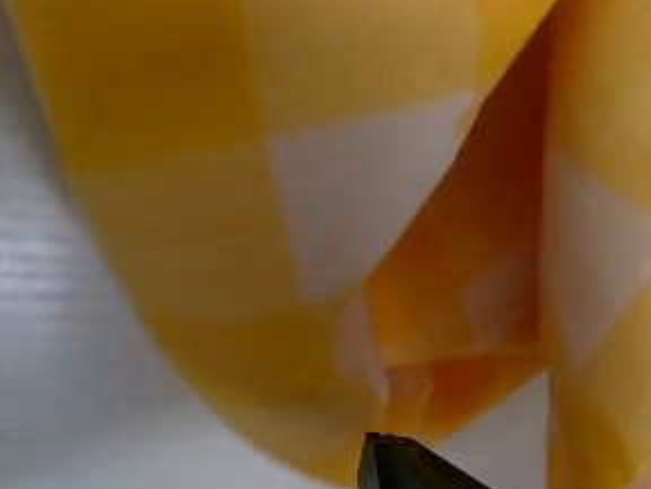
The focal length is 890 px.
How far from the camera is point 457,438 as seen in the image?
0.842ft

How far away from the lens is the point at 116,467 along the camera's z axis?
0.588ft

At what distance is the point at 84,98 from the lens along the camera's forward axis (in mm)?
118

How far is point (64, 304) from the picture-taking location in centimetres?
15.0

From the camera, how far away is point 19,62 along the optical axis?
4.89 inches

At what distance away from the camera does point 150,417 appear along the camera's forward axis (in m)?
0.178
